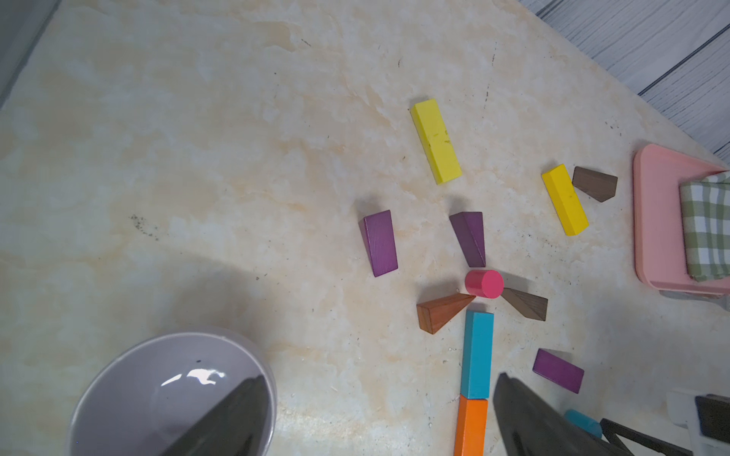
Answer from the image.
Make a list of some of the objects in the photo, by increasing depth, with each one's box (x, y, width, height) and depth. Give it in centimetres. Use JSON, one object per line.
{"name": "gray bowl", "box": [66, 327, 210, 129], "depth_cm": 19.5}
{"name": "purple block", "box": [360, 210, 38, 67], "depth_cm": 26.1}
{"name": "brown wooden block", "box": [417, 293, 59, 41], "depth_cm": 26.2}
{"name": "orange block", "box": [454, 395, 34, 61], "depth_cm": 28.3}
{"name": "red cylinder block", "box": [465, 270, 39, 29], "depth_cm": 28.3}
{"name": "purple block", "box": [449, 212, 37, 56], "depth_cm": 28.3}
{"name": "blue block", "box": [461, 310, 33, 89], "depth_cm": 28.8}
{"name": "yellow block", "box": [411, 99, 51, 85], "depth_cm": 29.4}
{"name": "brown wooden block", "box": [501, 288, 47, 33], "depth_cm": 29.9}
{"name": "purple block", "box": [533, 349, 51, 45], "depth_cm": 32.1}
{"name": "yellow block", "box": [542, 165, 47, 71], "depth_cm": 34.4}
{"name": "brown wooden block", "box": [572, 166, 45, 36], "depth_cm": 36.7}
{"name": "pink plastic tray", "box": [633, 144, 97, 150], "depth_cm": 41.6}

